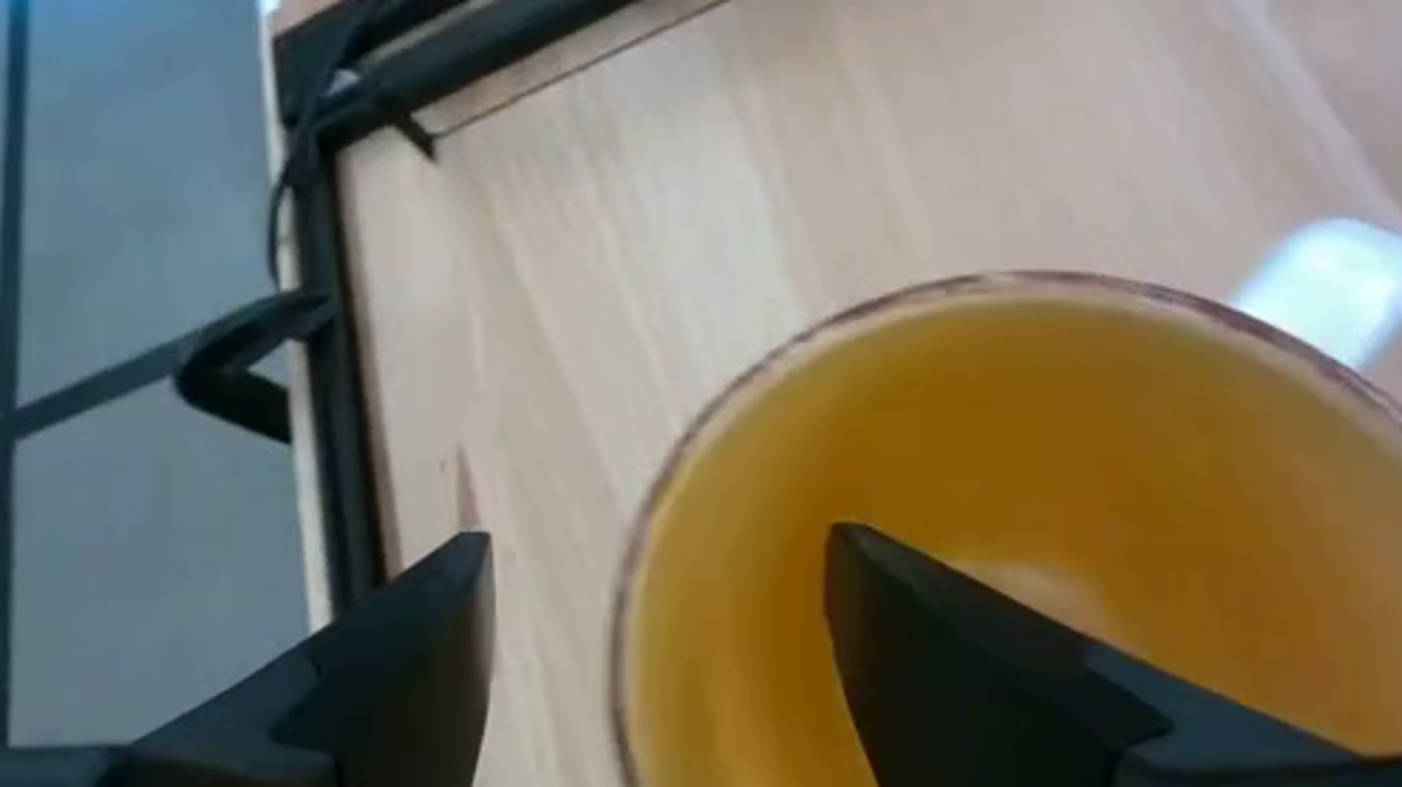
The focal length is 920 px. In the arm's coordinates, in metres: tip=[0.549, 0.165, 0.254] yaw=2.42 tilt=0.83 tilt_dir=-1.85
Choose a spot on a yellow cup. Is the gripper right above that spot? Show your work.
Yellow cup: pixel (1086, 431)
Going straight down, the gripper lands at: (827, 659)
Error right in the image: about 0.050 m
Error up in the image: about 0.017 m
Image right, in the arm's axes = (cos(yaw), sin(yaw)) = (cos(2.42), sin(2.42)) = (-0.751, 0.661)
Image up, in the arm's axes = (-sin(yaw), cos(yaw)) = (-0.661, -0.751)
Move = error right * image right + error up * image up = 0.050 * (-0.751, 0.661) + 0.017 * (-0.661, -0.751) = (-0.049, 0.020) m
Target = tip + move = (0.549, 0.165) + (-0.049, 0.020) = (0.500, 0.185) m
Length of the move = sqrt((-0.049)^2 + 0.020^2) = 0.053 m
Lined up (within 0.02 m)? 0.053 >= 0.02, so no
